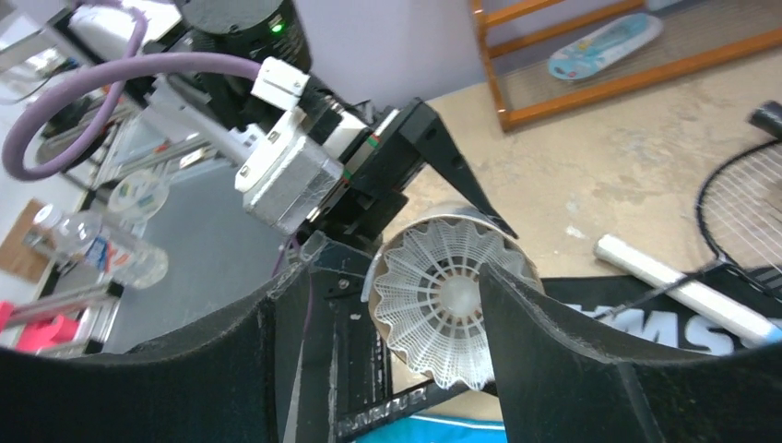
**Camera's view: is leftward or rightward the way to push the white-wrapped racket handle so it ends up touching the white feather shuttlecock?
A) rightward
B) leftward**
B)

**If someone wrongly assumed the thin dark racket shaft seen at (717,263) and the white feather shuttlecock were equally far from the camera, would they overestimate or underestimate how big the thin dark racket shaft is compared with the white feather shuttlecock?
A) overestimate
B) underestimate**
B)

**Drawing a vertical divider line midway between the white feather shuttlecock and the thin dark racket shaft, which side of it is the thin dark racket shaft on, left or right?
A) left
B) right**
B)

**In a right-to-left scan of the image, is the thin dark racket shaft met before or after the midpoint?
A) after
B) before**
B)

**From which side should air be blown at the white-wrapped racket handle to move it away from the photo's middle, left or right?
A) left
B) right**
A)

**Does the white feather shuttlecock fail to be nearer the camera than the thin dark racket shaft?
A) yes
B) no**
B)

